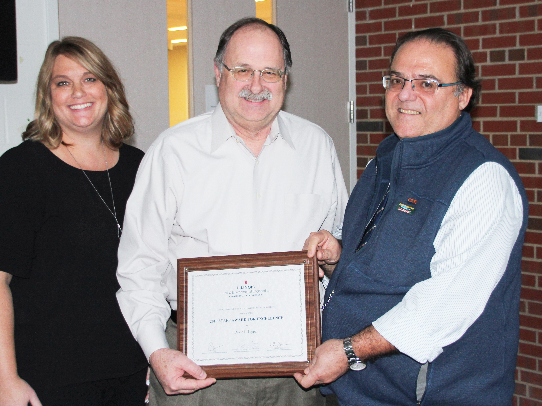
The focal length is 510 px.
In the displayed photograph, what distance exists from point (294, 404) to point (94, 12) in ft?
7.14

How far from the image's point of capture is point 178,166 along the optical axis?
1.95m

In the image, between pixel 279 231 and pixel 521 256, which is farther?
pixel 279 231

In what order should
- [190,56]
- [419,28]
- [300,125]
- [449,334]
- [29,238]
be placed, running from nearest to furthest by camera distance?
[449,334], [29,238], [300,125], [190,56], [419,28]

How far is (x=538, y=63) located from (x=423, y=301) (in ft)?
9.23

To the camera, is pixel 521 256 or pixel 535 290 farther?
pixel 535 290

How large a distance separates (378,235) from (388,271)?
4.8 inches

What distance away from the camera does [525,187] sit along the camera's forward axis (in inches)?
147

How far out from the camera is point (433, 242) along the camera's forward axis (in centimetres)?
157

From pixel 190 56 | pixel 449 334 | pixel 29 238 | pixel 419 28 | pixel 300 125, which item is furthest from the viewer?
pixel 419 28

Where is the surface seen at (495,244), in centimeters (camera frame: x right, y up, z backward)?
(66, -12, -151)

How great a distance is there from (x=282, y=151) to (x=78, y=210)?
2.73 ft

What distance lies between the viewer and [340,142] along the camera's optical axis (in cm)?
438

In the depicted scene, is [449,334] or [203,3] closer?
[449,334]

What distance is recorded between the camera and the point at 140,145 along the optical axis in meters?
2.95

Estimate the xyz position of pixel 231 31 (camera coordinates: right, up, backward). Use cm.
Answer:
(-15, 67, -199)

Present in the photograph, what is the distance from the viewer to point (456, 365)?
1.58 meters

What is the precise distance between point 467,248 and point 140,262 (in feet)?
3.72

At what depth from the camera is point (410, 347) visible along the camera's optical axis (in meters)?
1.54

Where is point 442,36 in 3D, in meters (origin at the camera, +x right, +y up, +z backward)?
(0.58, 0.56, -1.72)

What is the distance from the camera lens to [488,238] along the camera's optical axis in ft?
4.92

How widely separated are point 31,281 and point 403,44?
1598 millimetres

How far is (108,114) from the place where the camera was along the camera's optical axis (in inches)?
86.0
